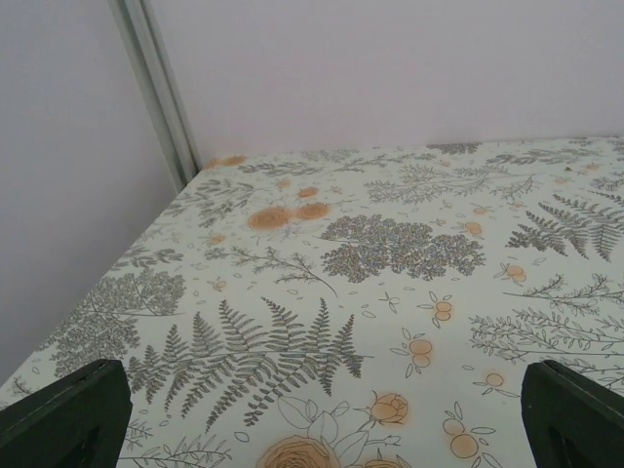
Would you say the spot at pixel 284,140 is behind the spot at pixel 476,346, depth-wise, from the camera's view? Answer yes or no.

yes

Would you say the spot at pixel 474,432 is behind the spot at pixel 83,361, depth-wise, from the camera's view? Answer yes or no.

no

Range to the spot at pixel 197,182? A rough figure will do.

Looks like 49 cm.

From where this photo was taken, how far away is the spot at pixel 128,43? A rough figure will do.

Estimated at 44 cm.

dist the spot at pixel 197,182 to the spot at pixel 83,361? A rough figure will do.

It comes to 25 cm.

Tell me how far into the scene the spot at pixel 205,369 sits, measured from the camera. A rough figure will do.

It's roughly 26 cm from the lens.

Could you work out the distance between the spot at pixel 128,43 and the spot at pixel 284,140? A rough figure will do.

Close to 19 cm.

